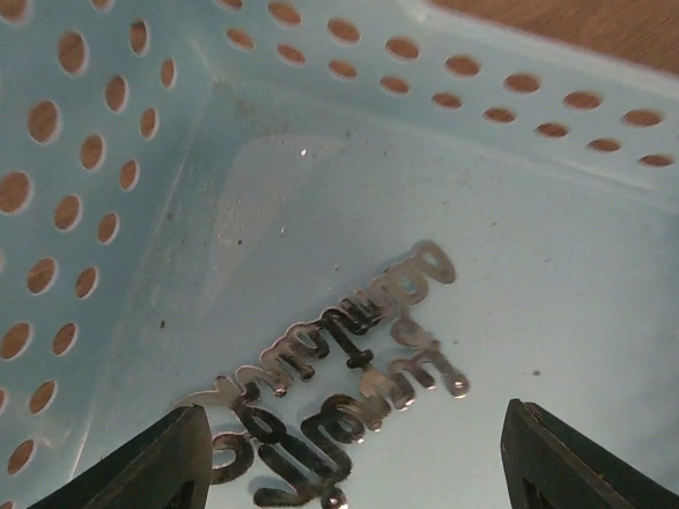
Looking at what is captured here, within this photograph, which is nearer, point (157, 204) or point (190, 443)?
point (190, 443)

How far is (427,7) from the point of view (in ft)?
0.314

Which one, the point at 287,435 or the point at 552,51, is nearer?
the point at 552,51

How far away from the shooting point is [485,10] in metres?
0.093

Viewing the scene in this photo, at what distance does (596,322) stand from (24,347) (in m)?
0.152

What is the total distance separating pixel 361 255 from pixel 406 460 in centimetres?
6.2

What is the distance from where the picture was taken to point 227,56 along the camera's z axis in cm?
13.4

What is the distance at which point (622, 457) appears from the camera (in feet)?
0.425

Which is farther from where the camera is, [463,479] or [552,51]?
[463,479]

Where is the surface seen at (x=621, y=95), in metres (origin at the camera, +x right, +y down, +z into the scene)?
(0.063, -0.036, 0.099)

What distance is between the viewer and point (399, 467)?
0.425 feet

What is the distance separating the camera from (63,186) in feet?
0.326

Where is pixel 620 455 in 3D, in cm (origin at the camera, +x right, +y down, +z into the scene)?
(8.4, 6.0, 13.0)

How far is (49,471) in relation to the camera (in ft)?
0.400

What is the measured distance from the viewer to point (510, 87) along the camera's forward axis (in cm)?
10.9

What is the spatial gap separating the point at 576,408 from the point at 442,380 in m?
0.042

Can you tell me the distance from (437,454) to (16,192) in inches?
4.81

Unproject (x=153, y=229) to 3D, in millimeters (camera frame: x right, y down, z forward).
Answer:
(-56, -7, 137)

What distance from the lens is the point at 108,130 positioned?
0.108 metres

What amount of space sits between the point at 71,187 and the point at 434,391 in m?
0.108

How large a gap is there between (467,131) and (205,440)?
108 mm
